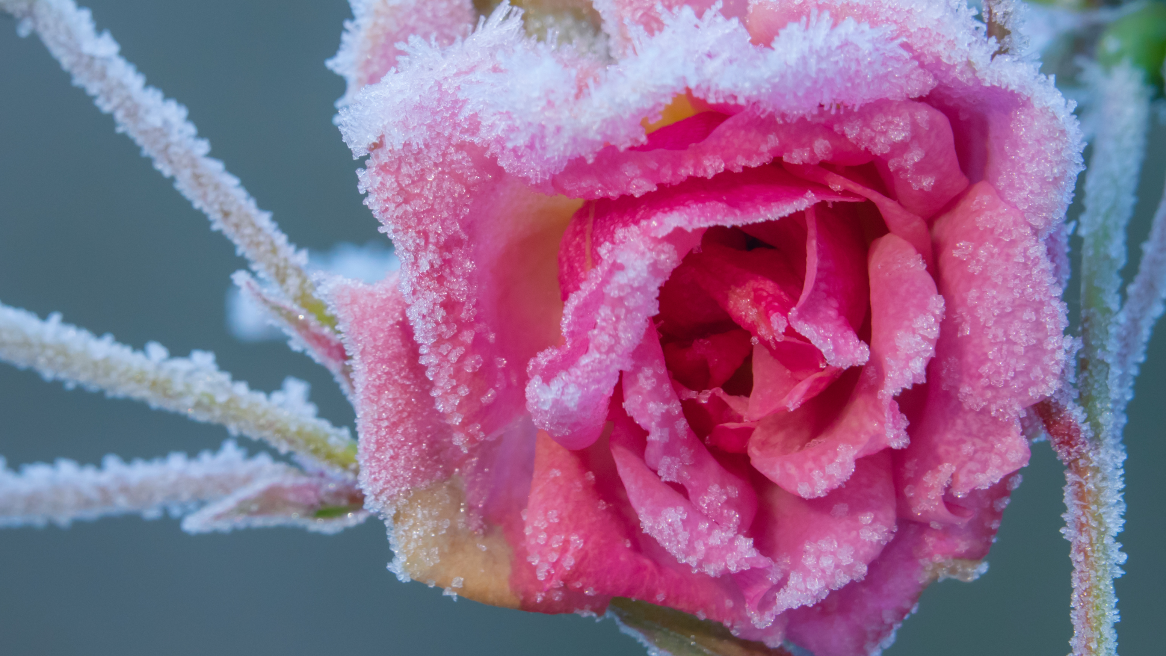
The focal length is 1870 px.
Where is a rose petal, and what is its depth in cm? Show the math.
Pixel: (996, 306)
Edges: (978, 185), (1013, 414)
Size in the image = sqrt((1013 - 978)^2 + (414 - 185)^2) = 232 px
True size: about 1.0 cm
Depth = focal length * true size / size in the image = 1870 * 1.0 / 232 = 8.1 cm
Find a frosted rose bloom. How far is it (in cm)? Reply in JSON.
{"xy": [703, 252], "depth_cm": 9.0}
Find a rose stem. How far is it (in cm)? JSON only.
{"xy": [98, 361], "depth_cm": 11.1}
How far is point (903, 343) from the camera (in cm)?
8.4
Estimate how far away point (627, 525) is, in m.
0.091
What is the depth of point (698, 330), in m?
0.093
